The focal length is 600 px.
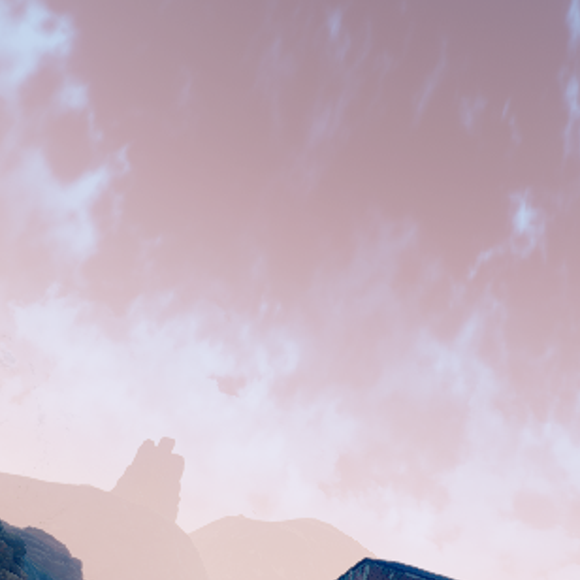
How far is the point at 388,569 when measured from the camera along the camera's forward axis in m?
27.1

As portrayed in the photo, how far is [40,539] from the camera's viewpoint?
7316 cm

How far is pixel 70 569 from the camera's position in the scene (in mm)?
66784

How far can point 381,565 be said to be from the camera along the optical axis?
27.2m
